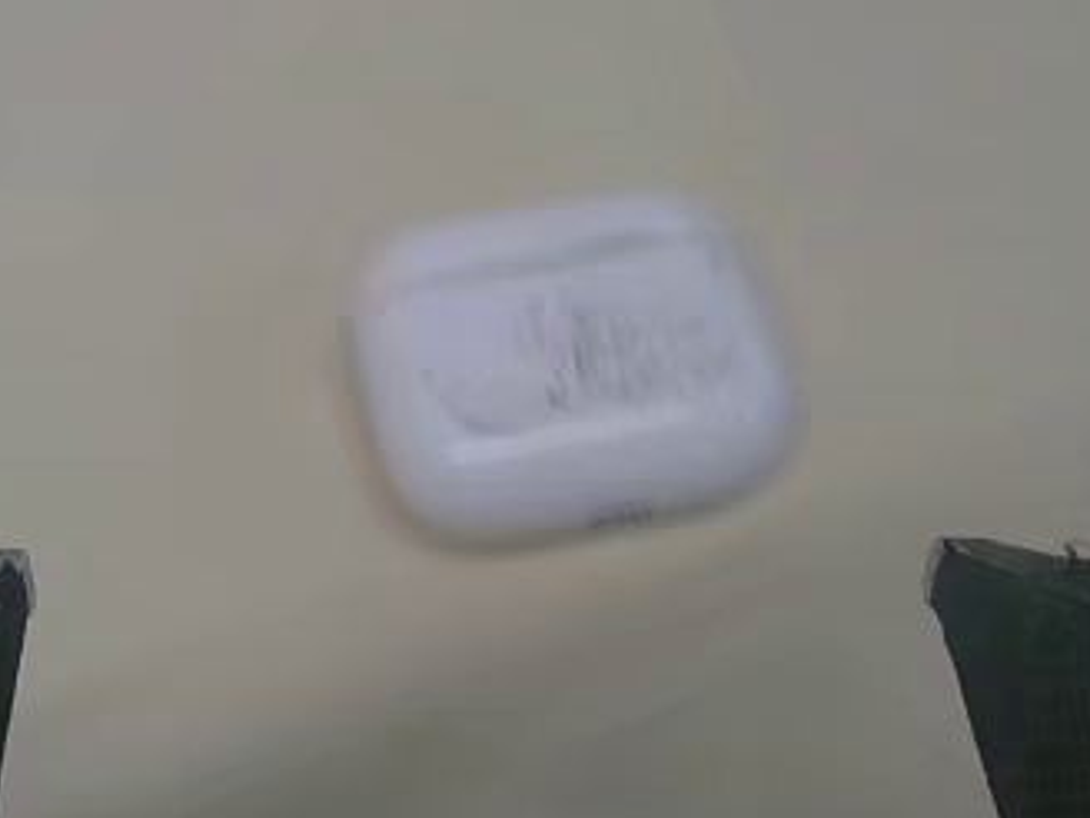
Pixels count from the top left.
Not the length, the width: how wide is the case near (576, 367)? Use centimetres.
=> 5.4 centimetres
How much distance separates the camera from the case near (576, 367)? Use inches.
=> 6.5 inches
